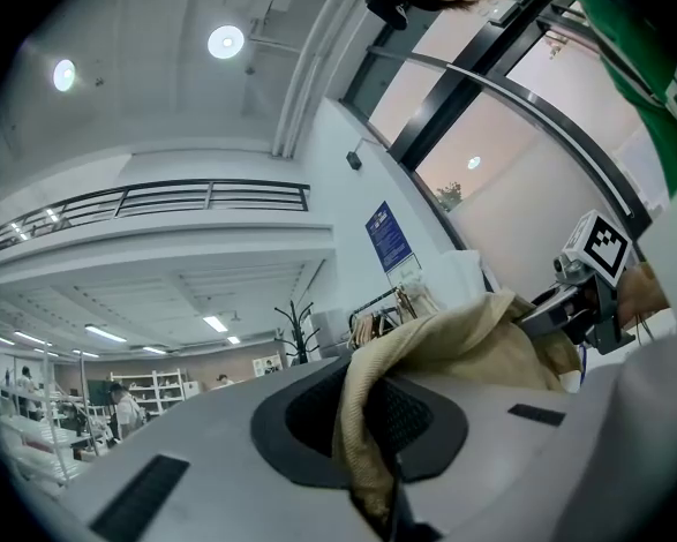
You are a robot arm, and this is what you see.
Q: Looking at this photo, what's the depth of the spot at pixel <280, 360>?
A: 216.0 in
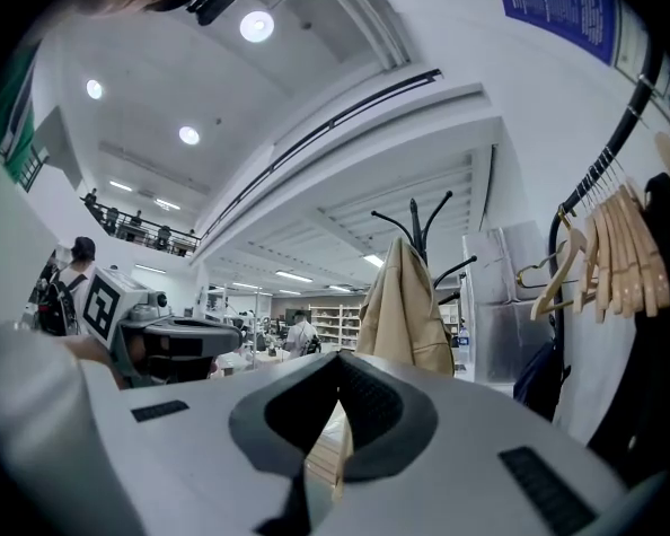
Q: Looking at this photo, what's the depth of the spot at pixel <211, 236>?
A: 124.8 in
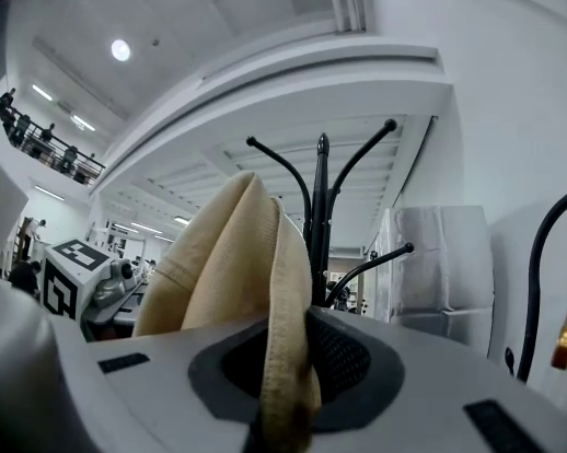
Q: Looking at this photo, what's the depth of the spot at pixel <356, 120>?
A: 43.9 in
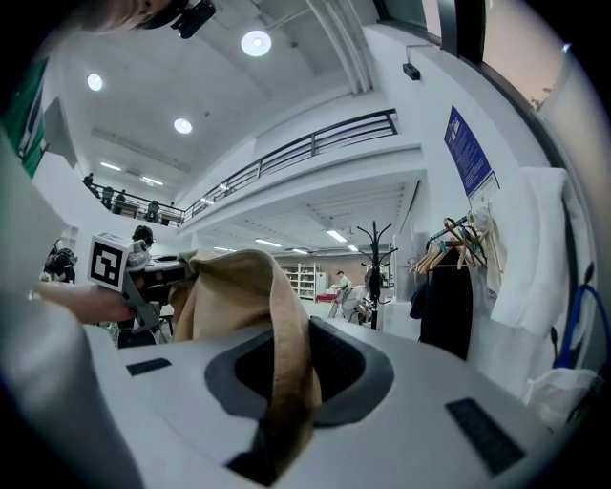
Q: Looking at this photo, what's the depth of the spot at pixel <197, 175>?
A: 177.4 in
